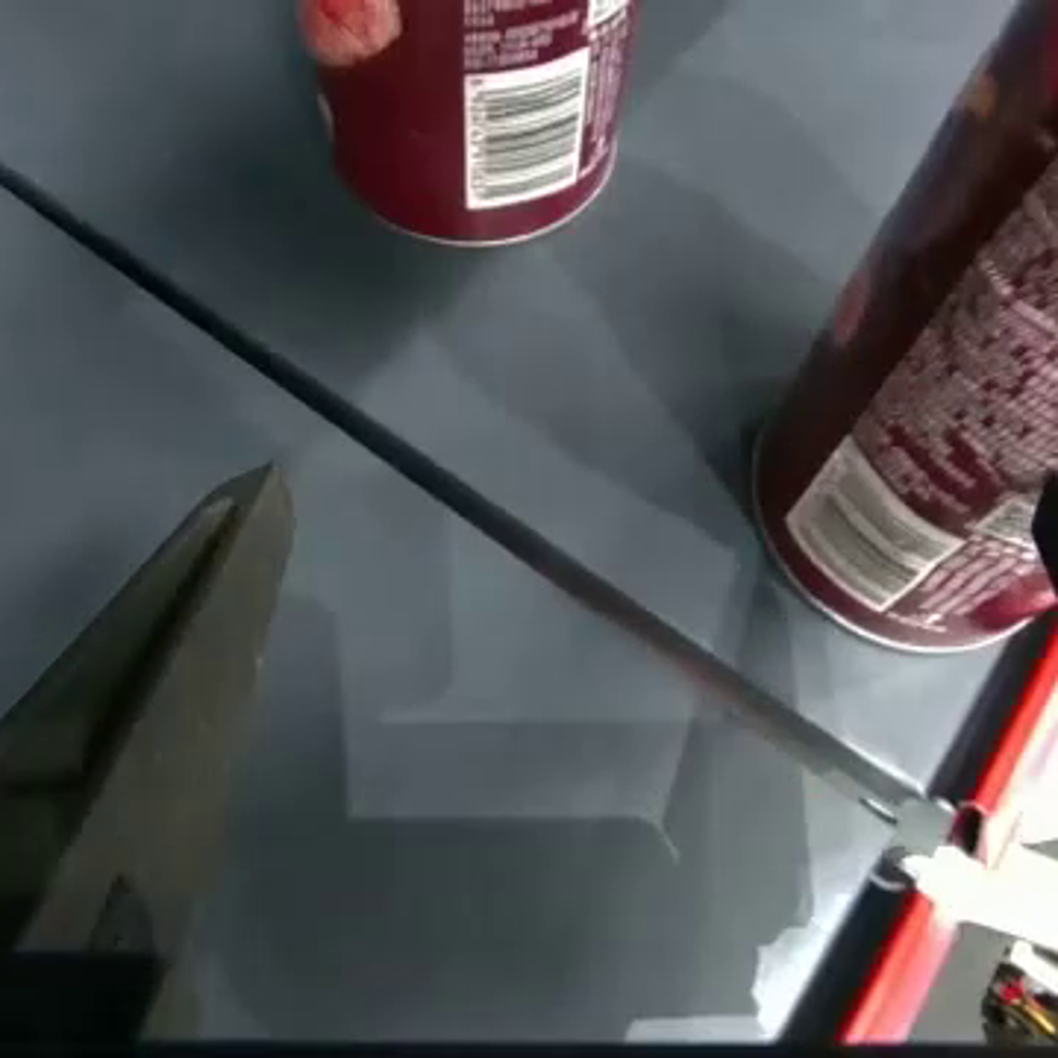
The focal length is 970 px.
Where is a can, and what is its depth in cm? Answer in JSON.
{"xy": [471, 86], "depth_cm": 17.4}
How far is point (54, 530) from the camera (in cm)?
18.5
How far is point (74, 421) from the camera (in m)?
0.194
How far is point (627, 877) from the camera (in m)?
0.169
